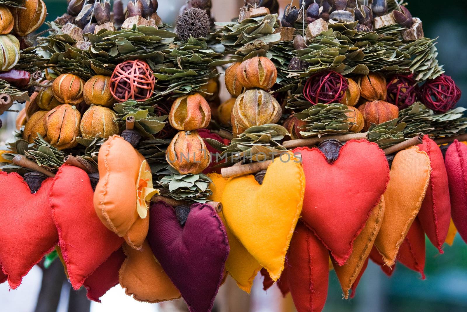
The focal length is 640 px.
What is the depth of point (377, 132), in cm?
62.4
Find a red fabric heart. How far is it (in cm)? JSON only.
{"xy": [342, 193], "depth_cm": 57.8}
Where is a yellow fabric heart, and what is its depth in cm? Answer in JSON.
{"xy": [266, 211], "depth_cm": 56.9}
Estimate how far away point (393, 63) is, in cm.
66.2
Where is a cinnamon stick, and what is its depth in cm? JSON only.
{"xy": [322, 139], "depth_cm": 61.3}
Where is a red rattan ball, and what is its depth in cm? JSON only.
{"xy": [132, 81], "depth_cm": 60.9}
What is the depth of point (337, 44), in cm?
62.7
